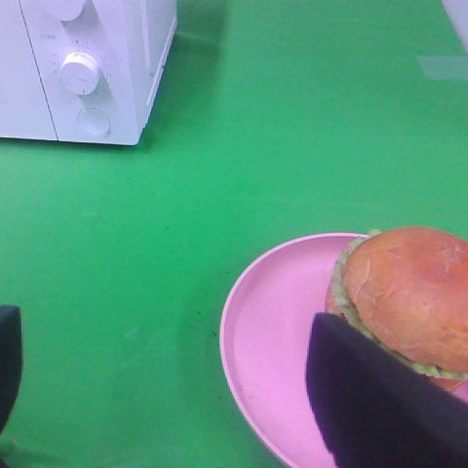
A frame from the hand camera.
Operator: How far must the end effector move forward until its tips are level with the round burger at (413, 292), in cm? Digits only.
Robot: 14.4
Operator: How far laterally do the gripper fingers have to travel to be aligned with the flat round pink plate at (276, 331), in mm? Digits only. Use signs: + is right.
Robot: +87
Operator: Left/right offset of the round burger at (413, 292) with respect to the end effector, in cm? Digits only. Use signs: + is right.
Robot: +14.3
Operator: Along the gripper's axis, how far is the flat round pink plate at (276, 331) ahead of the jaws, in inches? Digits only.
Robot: 8.7
